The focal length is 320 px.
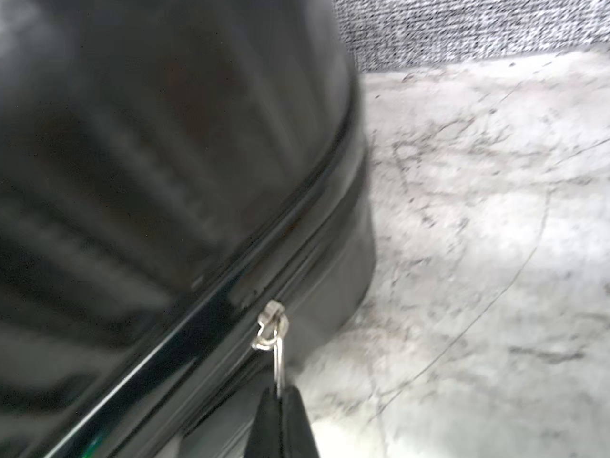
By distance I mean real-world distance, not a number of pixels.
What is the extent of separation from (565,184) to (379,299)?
13.3 cm

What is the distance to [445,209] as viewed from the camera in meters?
0.23

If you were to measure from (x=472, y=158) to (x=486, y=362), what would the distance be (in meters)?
0.13

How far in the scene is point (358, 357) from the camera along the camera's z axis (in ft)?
0.64

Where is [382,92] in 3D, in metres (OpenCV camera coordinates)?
(0.071, -0.119, 0.306)

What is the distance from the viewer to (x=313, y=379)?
195 mm

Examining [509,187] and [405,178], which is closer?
[509,187]

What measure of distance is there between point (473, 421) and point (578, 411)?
0.04 meters

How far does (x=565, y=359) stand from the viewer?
0.17 metres

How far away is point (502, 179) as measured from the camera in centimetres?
22.5

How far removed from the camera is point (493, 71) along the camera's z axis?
278 mm

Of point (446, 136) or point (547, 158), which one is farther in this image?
point (446, 136)

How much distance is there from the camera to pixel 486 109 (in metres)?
0.26

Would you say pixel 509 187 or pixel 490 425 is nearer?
pixel 490 425

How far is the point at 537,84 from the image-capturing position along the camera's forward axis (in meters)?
0.26

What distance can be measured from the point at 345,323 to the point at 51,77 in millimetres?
184

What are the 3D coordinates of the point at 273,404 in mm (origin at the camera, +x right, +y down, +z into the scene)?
(-9, 43, 84)

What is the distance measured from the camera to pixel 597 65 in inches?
9.83

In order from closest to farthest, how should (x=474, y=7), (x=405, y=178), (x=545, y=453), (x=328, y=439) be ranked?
(x=545, y=453) → (x=328, y=439) → (x=405, y=178) → (x=474, y=7)

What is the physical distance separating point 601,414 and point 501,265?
7.4cm

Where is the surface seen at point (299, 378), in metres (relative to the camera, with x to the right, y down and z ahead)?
(-0.004, 0.085, 0.197)

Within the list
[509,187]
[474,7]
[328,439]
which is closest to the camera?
[328,439]

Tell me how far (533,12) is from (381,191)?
0.615ft
